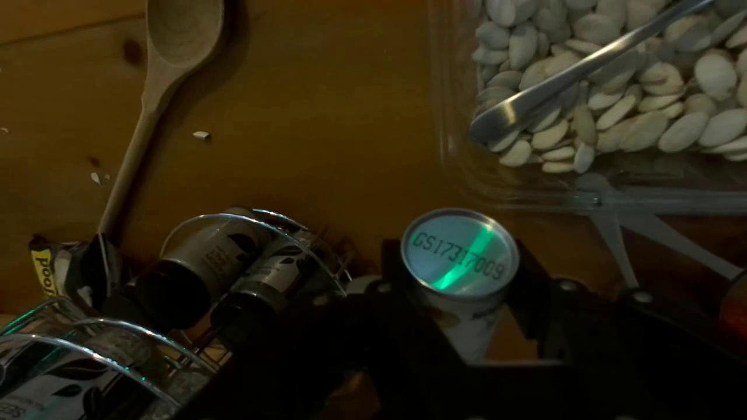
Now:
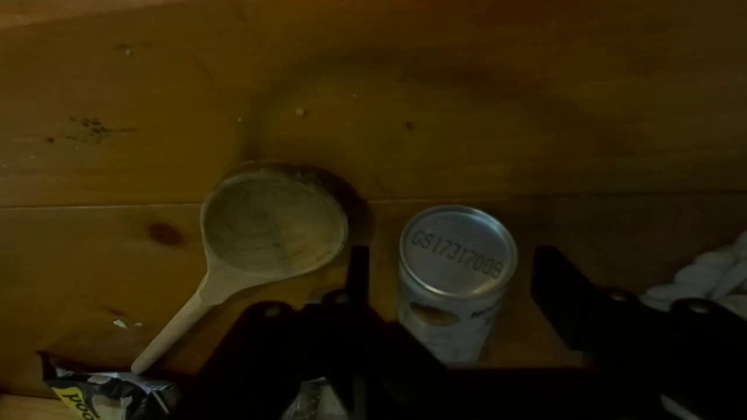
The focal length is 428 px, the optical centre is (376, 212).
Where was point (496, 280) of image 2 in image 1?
moved
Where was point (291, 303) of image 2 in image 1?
[207, 127]
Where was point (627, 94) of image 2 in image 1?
out of view
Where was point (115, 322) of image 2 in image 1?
[92, 175]
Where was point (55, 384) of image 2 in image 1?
[35, 248]
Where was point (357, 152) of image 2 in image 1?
out of view
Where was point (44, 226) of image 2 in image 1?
[66, 54]
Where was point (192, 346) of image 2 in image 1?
[142, 207]
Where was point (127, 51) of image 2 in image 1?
out of view
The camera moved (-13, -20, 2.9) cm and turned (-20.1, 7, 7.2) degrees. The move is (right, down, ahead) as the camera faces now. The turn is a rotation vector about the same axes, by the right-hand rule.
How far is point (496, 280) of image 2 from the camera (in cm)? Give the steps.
Same point in image 1: it moved, so can't triangulate
Depth ≈ 13.9 cm
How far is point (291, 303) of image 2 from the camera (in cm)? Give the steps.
Same point in image 1: (207, 127)
Lens distortion: small
With the camera's turn undone = (207, 127) rotated by (20.1, -7, -7.2) degrees = (90, -28)
Parallax in y = -28 − 303 = -331 px
Pixels from centre = -28 − 212 = -240 px
Depth = (focal length × move down − pixels from centre × move ahead) / parallax = (428 × (-20) − (-240) × 2.9) / (-331) = (-8560 − (-696)) / (-331) = -7864 / (-331) = 23.8 cm
